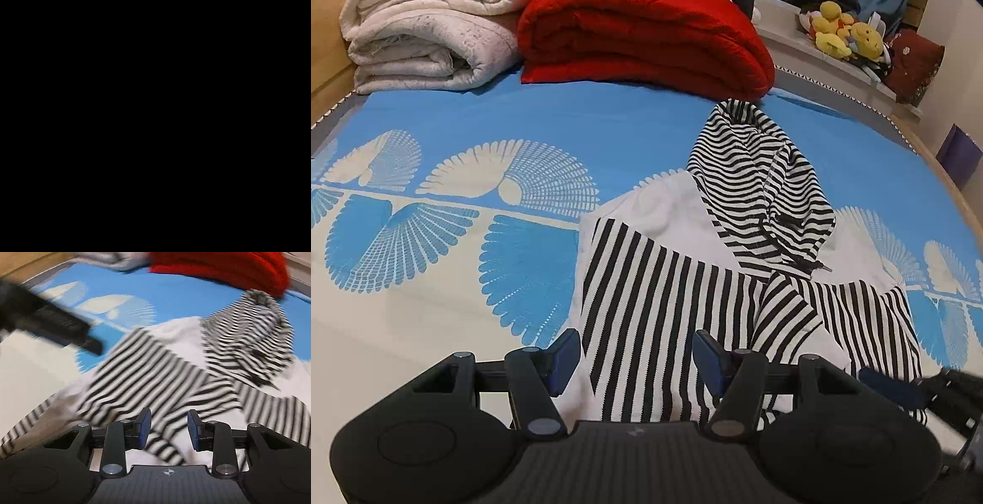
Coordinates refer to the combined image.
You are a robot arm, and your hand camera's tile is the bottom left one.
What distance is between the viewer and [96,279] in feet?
2.79

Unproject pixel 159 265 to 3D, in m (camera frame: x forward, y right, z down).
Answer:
(0.773, 0.012, -0.516)

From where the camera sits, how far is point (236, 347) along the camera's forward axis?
41.4 cm

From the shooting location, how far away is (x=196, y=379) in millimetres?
365

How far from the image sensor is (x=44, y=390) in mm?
378

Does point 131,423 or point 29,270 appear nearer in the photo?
point 131,423

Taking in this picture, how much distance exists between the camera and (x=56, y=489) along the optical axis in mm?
45

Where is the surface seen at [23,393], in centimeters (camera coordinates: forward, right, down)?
(37.5, -31.4, 4.1)

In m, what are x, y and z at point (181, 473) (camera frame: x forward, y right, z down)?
(0.057, 0.008, 0.031)

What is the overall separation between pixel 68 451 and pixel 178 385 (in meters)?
0.30

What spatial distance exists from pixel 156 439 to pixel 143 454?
0.03m

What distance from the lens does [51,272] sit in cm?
95.8

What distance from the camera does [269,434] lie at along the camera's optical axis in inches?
2.95

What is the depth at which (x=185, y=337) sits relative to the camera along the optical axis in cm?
46.2

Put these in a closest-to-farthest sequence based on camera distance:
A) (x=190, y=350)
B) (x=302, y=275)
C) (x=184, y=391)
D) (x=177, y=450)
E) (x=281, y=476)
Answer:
(x=281, y=476) < (x=177, y=450) < (x=184, y=391) < (x=190, y=350) < (x=302, y=275)

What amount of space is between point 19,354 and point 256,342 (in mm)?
672

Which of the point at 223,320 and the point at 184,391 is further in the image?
the point at 223,320

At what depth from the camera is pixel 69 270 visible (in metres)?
1.00

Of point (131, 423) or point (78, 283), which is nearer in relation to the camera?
point (131, 423)

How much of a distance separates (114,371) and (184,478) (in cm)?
35.2

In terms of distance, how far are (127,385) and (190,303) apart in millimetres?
376

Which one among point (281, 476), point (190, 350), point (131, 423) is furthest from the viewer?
point (190, 350)

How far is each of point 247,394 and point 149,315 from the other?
1.181ft
